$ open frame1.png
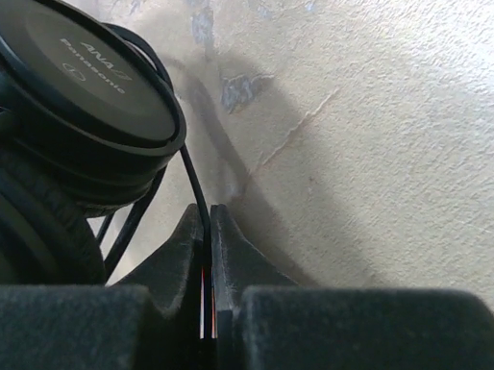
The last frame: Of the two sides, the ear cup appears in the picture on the left.
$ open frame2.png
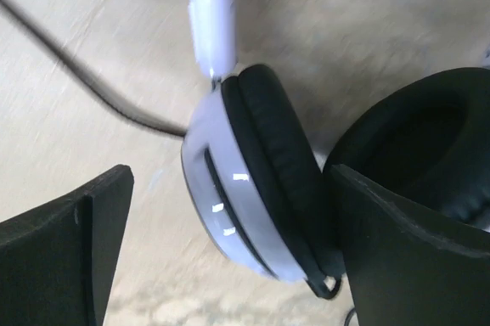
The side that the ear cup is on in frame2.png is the right.
